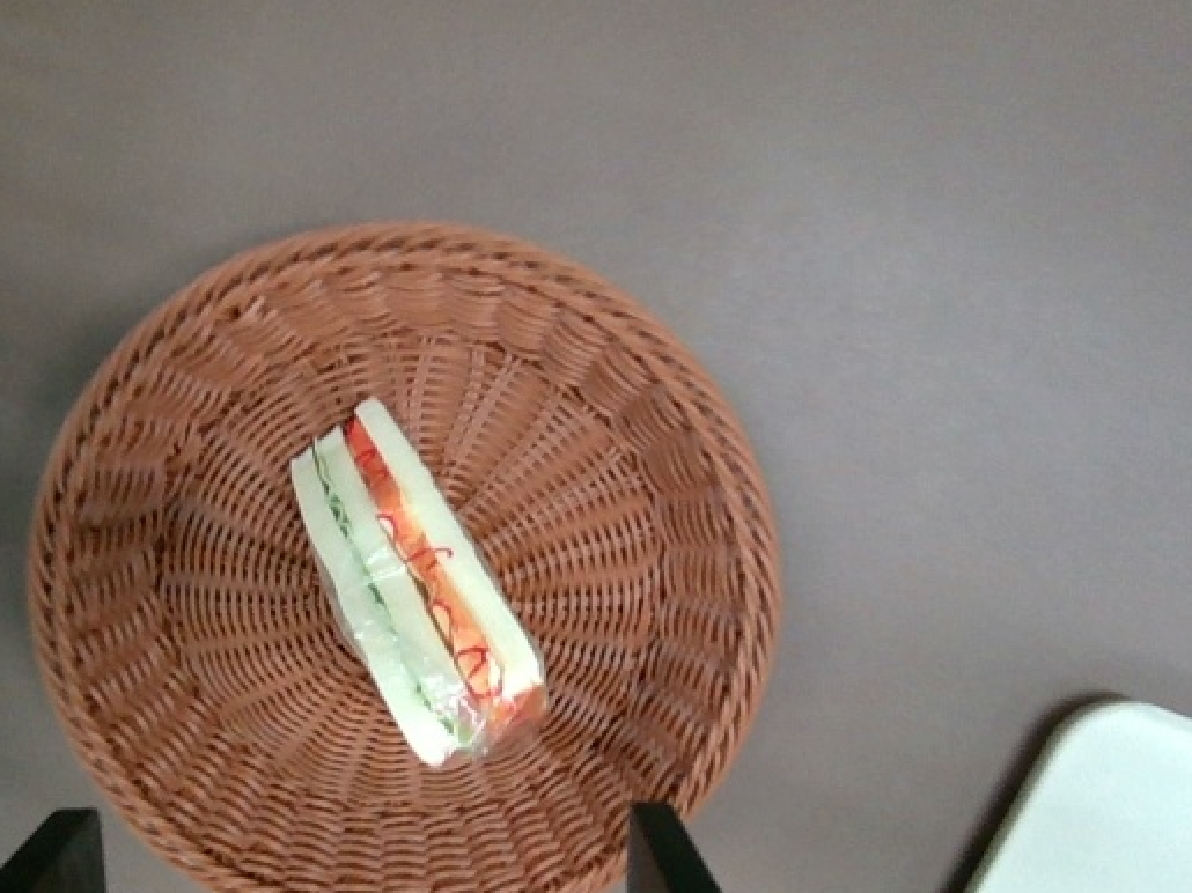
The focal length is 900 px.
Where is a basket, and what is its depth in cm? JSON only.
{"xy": [174, 697], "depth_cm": 39.7}
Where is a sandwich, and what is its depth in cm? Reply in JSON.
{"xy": [408, 584], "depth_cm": 32.3}
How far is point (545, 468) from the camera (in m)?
0.39
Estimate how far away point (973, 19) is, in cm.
35.7
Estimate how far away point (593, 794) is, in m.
0.40
